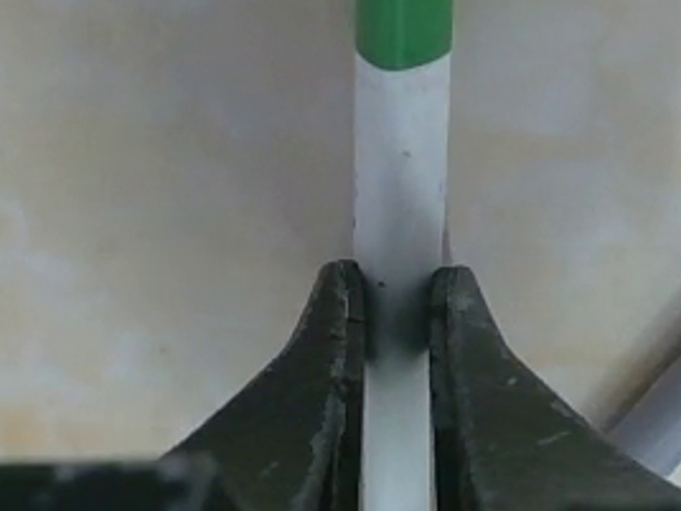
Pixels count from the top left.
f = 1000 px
**In this photo, does point [163, 72] lie less than 110 mm from the point the shot was taken from?**
no

**How much distance separates the camera from point [433, 303]? Use millimeters.**
129

**Please report the distance between the lens and point [585, 278]. Use millimeters.**
152

**Could you tell me how far apart point [359, 3] and point [227, 204] really are? Use millimeters.**
46

**Depth of point [527, 438] from the viewer? Use millimeters.**
85

**How far does point [227, 204] lie from the point of view of this shot? Use millimeters.**
154

